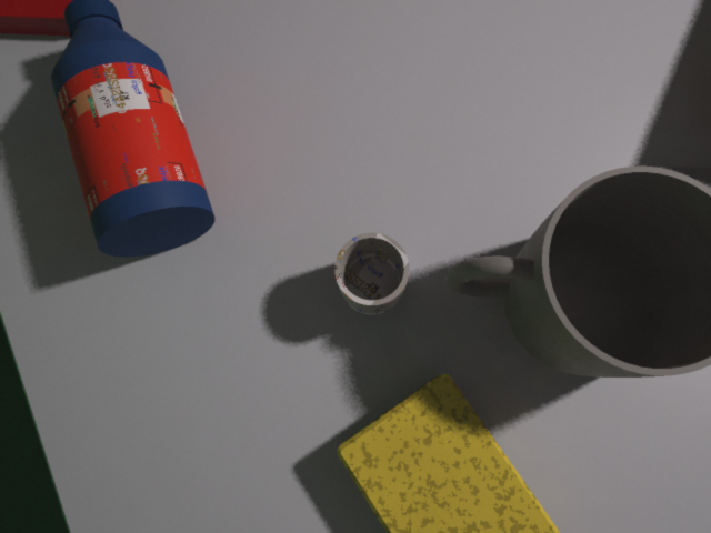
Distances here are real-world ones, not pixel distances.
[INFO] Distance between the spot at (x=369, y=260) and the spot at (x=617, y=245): 14.2 centimetres
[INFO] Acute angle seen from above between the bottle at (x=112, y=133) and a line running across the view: 70 degrees
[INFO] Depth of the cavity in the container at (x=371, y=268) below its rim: 4.0 centimetres
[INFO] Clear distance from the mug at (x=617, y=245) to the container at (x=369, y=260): 1.9 centimetres
